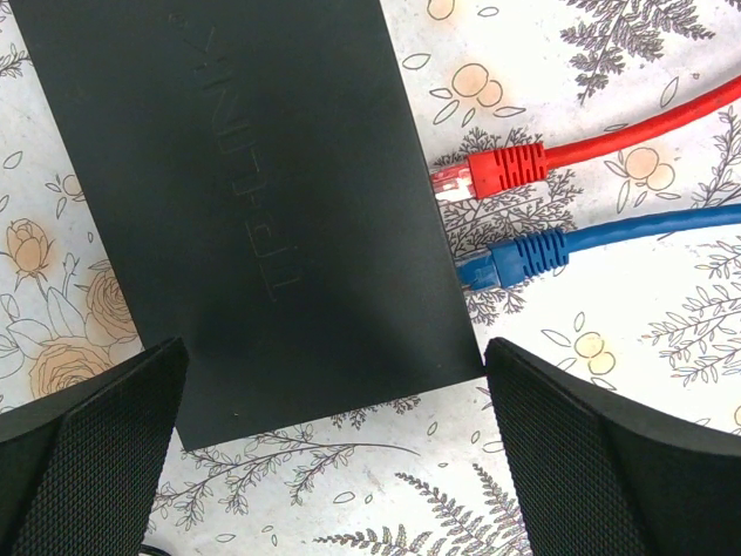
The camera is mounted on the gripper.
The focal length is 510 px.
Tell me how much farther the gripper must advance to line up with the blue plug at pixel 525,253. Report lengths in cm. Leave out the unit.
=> 2.1
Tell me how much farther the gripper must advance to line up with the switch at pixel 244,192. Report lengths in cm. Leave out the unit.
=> 3.1
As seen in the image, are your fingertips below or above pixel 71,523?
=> above
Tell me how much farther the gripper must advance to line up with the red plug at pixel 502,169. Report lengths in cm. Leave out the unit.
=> 3.8
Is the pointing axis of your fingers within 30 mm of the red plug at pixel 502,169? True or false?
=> false
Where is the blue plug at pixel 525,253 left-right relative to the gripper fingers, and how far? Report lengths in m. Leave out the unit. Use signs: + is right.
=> +0.056
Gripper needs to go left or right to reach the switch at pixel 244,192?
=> left
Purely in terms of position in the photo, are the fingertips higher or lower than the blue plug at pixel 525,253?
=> lower
